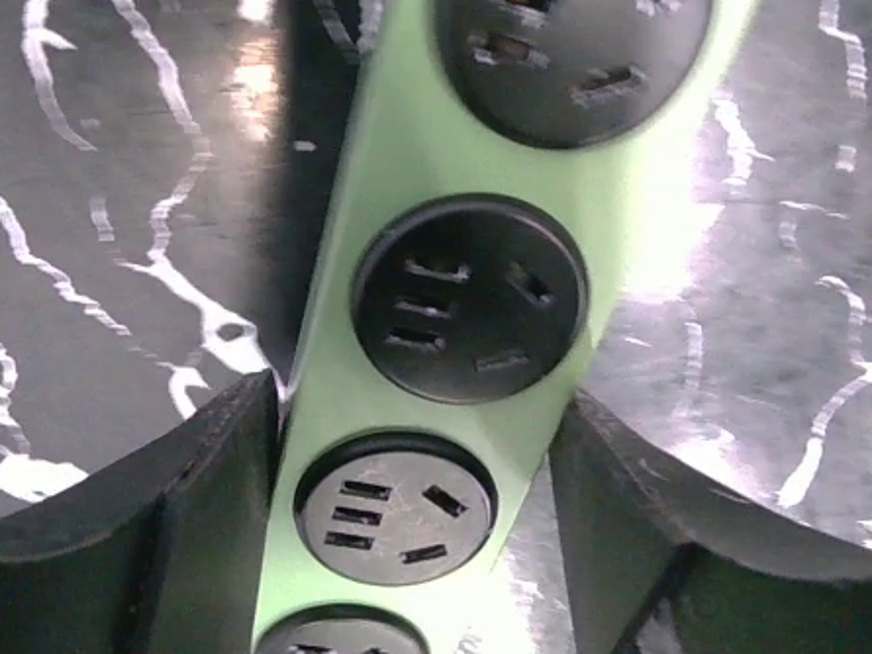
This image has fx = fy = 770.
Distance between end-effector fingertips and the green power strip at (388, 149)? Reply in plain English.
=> Measured at the fingertips, my distance to the green power strip at (388, 149) is 5.8 centimetres.
